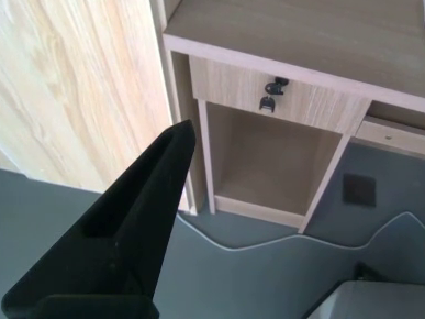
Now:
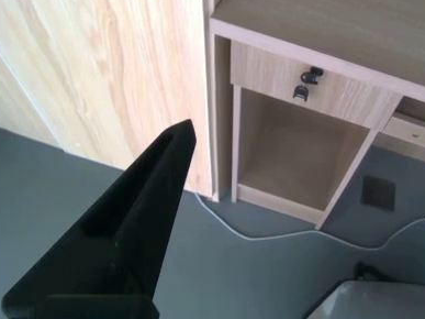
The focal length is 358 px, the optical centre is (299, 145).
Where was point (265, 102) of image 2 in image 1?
[233, 114]
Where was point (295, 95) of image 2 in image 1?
[262, 106]
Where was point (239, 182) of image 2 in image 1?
[216, 193]
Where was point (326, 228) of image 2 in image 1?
[309, 231]
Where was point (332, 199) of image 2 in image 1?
[312, 203]
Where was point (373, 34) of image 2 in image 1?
[337, 38]
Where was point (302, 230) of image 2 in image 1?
[285, 236]
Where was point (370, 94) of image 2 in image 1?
[339, 100]
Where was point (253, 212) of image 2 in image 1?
[233, 222]
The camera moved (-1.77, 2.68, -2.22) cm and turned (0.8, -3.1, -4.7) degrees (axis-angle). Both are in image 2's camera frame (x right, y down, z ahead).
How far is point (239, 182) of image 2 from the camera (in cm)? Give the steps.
In image 1: (216, 193)
Lens distortion: small
With the camera's turn undone = (216, 193) rotated by (-0.8, 3.1, 4.7) degrees = (232, 191)
Parallax in y = 191 − 182 = 9 px, too small to triangulate
Depth by eye ≈ 106.0 cm
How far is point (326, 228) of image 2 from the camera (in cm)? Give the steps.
In image 1: (309, 231)
Lens distortion: small
With the camera's turn undone = (309, 231) rotated by (-0.8, 3.1, 4.7) degrees = (321, 238)
Parallax in y = 238 − 228 = 10 px
Pixels from centre = 238 − 145 = 93 px
Depth = (focal length × move down − pixels from centre × move ahead) ÷ parallax = (358 × 2.68 − 93 × (-2.22)) ÷ 10 = (959.44 − (-206.46)) ÷ 10 = 1165.9 ÷ 10 = 116.6 cm
